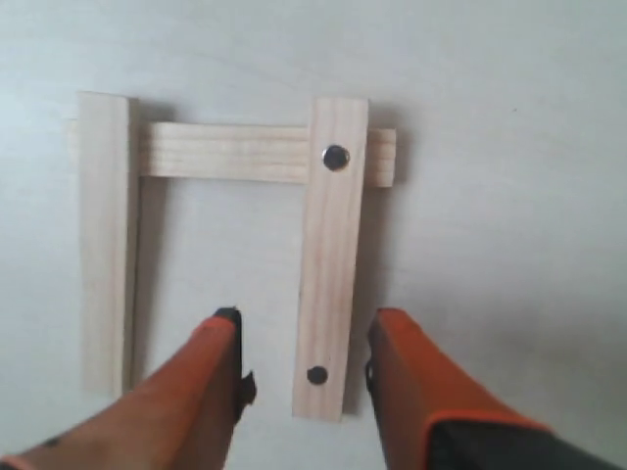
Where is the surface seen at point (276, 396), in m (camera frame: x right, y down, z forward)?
(-0.013, 0.065, 0.175)

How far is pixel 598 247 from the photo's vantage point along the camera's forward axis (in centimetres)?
15.2

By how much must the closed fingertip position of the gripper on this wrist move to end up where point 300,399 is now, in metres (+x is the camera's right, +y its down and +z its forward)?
(-0.003, 0.029, 0.040)

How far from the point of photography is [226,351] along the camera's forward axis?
96 mm

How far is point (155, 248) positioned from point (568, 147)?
140 millimetres

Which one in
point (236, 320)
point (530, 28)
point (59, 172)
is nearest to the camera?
point (236, 320)

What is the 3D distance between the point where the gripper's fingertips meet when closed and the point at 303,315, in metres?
0.04

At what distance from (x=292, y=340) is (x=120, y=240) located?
6.7 cm

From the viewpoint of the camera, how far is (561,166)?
0.15m

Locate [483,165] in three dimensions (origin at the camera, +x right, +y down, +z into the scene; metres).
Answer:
(0.054, -0.015, 0.153)

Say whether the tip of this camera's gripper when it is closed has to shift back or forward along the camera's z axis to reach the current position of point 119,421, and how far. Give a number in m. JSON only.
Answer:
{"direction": "back", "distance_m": 0.051}

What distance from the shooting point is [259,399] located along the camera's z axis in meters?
0.18

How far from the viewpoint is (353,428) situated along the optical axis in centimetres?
17.3

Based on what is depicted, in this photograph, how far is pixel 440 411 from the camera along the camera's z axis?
7.4 centimetres

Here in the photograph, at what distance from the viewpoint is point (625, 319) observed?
0.504 feet

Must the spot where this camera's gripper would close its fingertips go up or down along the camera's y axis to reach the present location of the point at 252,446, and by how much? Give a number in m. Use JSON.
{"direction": "down", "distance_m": 0.054}

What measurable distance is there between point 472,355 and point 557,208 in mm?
55

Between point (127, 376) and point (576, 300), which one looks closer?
point (576, 300)

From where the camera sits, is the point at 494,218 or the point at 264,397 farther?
the point at 264,397

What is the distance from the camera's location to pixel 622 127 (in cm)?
14.6

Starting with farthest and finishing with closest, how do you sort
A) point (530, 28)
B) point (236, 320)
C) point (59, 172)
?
1. point (59, 172)
2. point (530, 28)
3. point (236, 320)

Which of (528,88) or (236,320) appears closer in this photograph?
(236,320)

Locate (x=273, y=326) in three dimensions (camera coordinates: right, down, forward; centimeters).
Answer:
(-1.4, 4.0, 17.0)

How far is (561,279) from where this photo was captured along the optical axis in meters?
0.15

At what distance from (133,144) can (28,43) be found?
5.7 centimetres

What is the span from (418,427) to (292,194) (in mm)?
95
